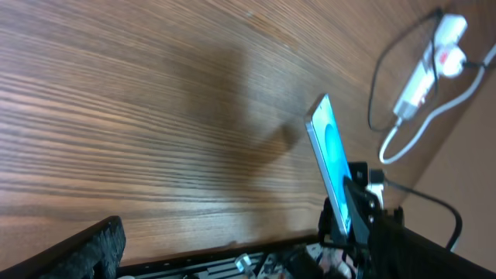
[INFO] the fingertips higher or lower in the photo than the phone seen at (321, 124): lower
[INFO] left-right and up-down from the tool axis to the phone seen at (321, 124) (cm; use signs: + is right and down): (7.0, 2.1)
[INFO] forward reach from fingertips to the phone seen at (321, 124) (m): 0.154
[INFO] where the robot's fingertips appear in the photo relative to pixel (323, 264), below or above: above
